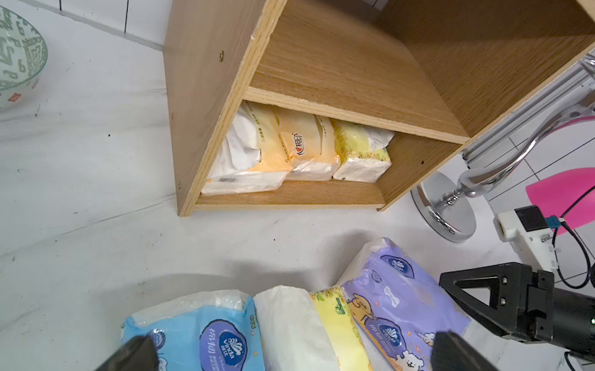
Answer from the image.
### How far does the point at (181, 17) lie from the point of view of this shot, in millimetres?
335 mm

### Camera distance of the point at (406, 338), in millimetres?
309 mm

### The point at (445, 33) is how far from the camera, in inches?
15.8 in

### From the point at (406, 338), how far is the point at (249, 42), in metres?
0.299 m

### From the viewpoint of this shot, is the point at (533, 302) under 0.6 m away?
yes

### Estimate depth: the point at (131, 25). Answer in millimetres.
418 mm

